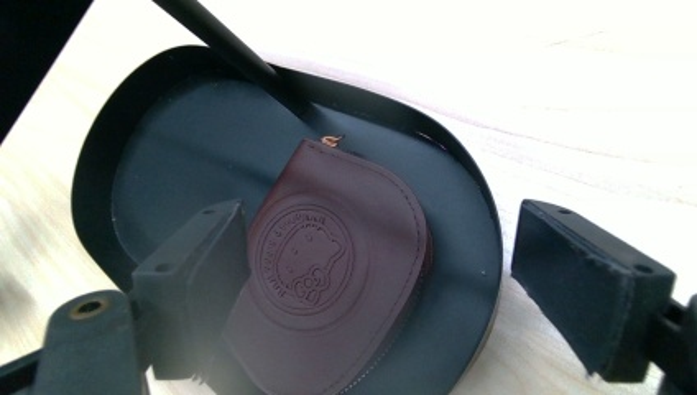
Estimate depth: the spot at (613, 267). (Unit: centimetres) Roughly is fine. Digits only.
7
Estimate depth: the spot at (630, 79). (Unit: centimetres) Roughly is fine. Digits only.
15
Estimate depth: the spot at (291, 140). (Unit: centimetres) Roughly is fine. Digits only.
22
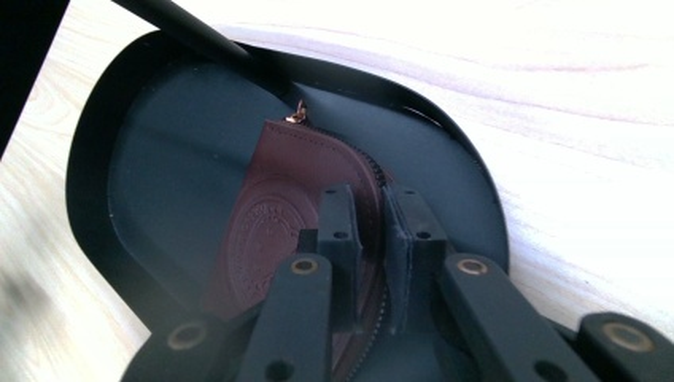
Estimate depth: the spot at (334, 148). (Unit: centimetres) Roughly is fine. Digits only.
13
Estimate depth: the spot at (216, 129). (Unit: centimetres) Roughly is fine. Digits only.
22
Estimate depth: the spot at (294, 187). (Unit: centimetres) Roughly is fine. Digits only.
13
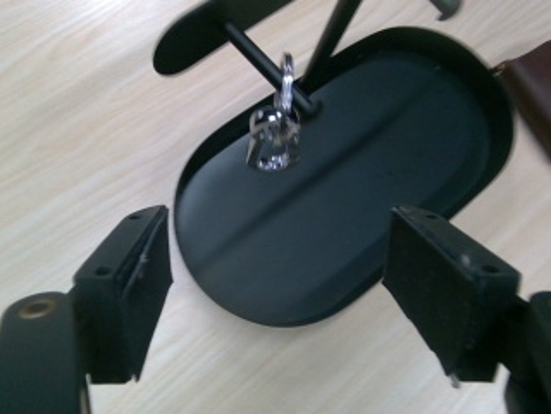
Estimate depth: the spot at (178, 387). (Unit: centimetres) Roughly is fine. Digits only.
24
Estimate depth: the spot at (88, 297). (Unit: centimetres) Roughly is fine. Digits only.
7
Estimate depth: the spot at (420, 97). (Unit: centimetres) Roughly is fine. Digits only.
34
